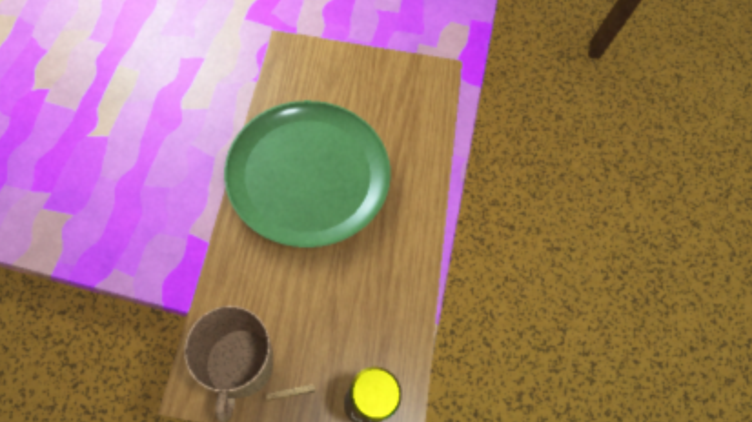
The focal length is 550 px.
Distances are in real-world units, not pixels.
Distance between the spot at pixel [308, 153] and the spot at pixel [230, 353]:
306 millimetres
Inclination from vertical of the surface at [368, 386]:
89°
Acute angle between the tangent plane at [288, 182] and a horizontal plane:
0°
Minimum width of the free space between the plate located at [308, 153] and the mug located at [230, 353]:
119 millimetres
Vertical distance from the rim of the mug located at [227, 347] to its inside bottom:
109 millimetres
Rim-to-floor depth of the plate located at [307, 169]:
14 millimetres
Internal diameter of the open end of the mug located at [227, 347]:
88 millimetres
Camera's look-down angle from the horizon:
65°
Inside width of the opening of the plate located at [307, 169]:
232 millimetres
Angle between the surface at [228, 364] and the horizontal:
0°
